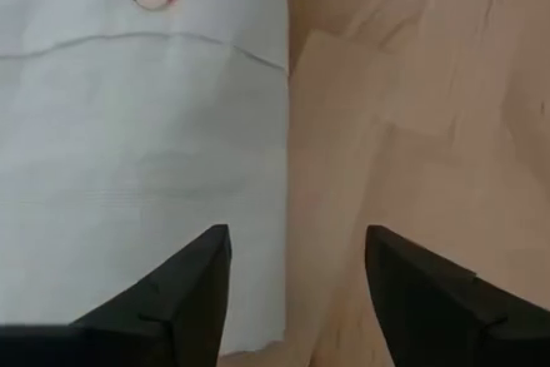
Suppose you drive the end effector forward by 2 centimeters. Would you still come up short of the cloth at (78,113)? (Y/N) Y
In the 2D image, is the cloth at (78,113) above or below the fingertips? Above
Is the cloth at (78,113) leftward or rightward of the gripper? Left
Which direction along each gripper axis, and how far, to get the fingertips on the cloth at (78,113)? 7.8 centimeters to the left; 2.8 centimeters up; 4.7 centimeters forward
